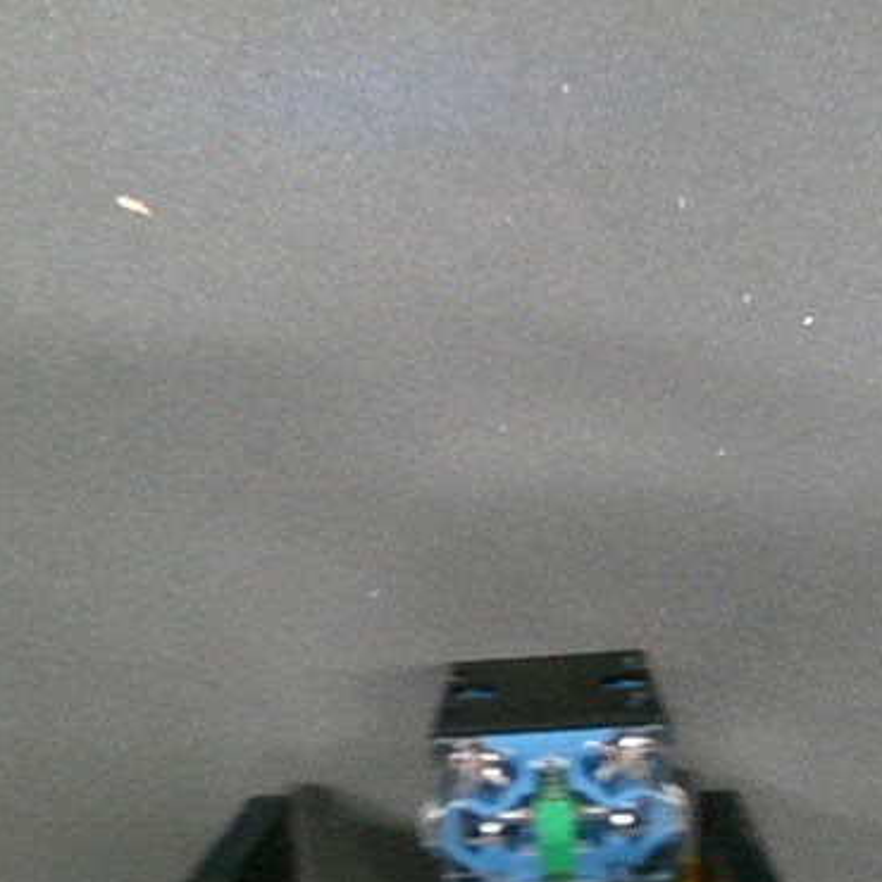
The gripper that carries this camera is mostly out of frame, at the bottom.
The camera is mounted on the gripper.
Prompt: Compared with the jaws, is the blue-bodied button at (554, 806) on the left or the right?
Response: Right

